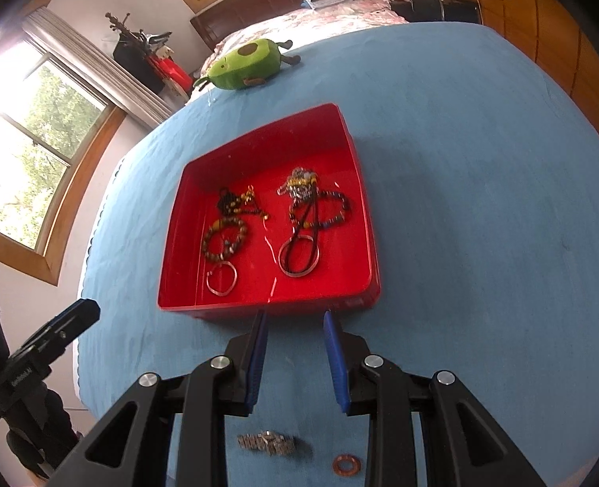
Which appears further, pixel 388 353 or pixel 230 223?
pixel 230 223

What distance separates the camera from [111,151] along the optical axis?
51.65 inches

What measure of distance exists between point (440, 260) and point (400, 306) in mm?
62

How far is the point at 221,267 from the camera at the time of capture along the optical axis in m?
0.313

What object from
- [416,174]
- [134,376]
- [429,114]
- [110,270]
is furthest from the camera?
[110,270]

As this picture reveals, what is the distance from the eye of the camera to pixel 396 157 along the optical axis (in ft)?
0.887

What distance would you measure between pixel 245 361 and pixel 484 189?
0.941 feet

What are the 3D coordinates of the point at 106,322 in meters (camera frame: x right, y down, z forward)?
(-0.454, 0.180, 0.412)

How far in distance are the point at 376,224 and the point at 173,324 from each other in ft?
1.034

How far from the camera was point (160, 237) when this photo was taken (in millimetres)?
406

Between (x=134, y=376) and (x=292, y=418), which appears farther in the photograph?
(x=134, y=376)

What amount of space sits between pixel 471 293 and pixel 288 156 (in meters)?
0.286

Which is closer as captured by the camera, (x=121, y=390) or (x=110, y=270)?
(x=121, y=390)

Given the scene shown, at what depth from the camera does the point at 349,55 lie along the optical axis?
0.399m

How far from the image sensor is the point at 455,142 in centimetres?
24.4

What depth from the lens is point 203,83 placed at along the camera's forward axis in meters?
0.480

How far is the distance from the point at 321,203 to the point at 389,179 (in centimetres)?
8.7

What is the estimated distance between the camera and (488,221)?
0.201 meters

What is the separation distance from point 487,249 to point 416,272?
8.4 centimetres

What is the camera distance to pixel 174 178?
1.525 ft

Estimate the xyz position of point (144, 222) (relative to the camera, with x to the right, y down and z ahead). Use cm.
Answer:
(-34.3, -5.0, 45.9)

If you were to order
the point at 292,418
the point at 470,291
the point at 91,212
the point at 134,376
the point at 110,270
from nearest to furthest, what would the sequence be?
the point at 470,291
the point at 292,418
the point at 134,376
the point at 110,270
the point at 91,212

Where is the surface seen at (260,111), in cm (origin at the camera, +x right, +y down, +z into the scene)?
(-7.6, -25.9, 42.2)
